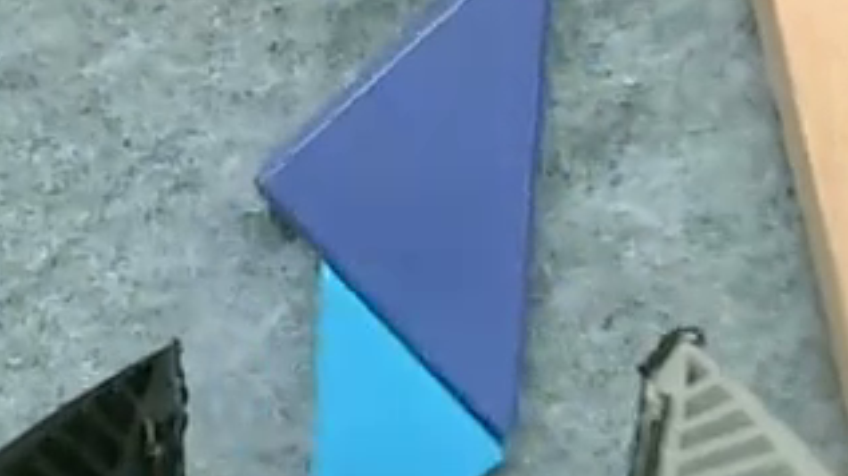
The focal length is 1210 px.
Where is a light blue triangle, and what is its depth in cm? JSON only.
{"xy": [378, 442], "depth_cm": 15.4}
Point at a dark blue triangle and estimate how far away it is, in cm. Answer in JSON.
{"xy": [440, 169], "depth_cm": 14.5}
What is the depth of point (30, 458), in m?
0.109
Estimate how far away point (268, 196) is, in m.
0.148
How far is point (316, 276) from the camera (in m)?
0.159
